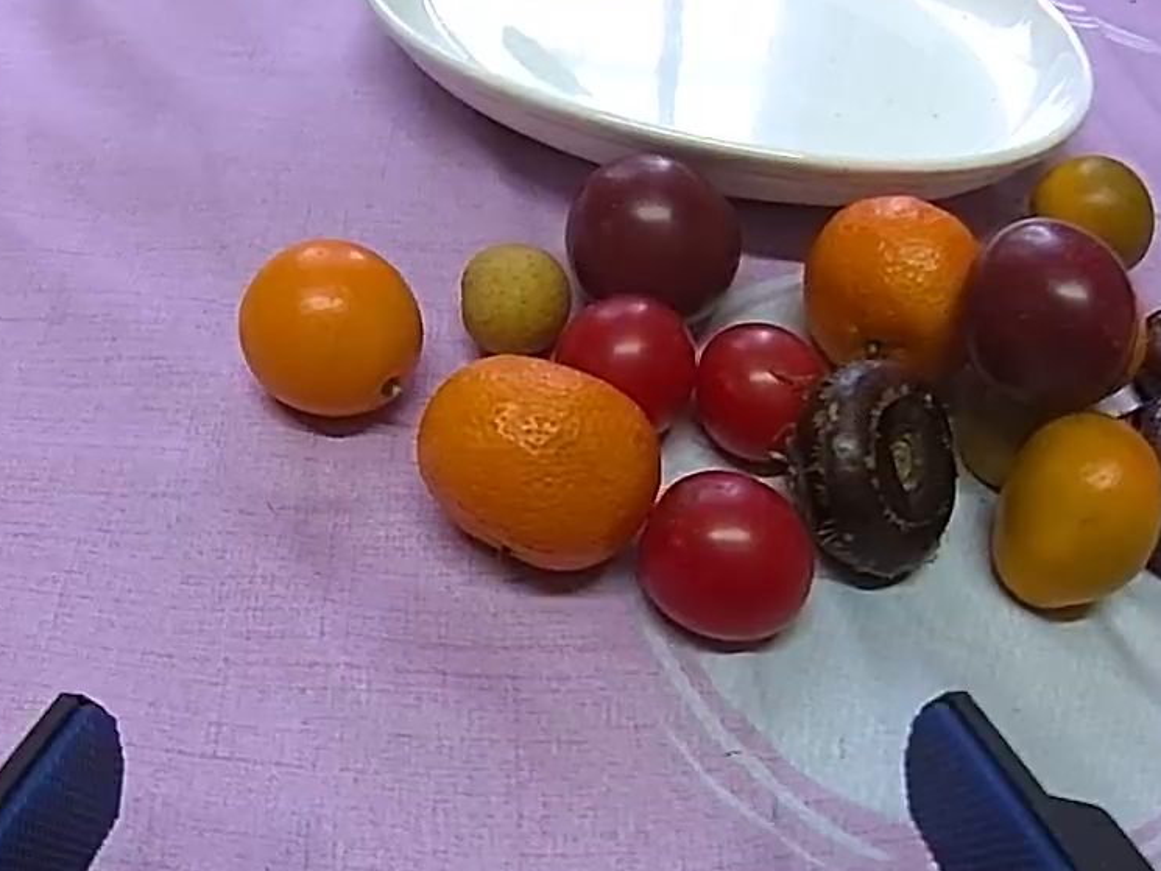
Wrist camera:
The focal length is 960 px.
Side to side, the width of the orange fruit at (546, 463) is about 4.2 cm.
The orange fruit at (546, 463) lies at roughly 16.1 cm from the camera.
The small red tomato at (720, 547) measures 3.2 cm across.
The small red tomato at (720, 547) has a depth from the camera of 16.2 cm.
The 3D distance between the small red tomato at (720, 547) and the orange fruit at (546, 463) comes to 3.4 cm.
